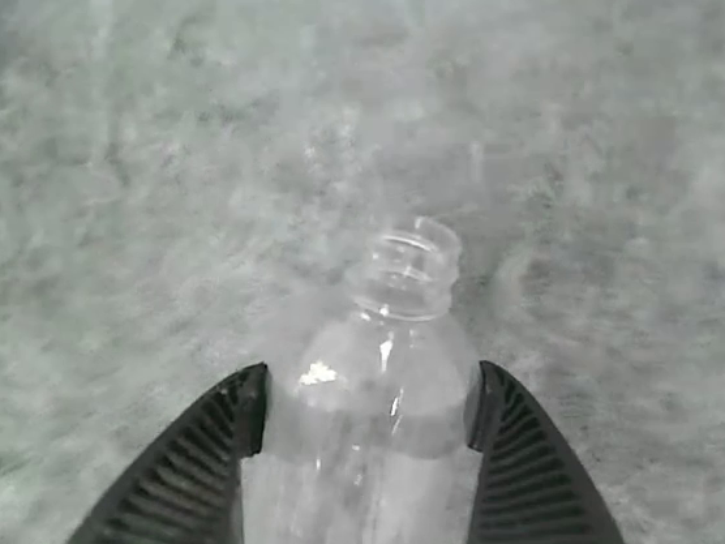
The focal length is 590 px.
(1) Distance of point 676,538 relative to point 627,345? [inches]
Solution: 2.2 in
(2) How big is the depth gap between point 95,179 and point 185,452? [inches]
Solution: 2.3 in
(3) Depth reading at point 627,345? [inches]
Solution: 6.5 in
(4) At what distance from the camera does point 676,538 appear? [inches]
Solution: 6.5 in
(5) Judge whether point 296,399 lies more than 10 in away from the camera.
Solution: no
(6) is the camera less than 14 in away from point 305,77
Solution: yes
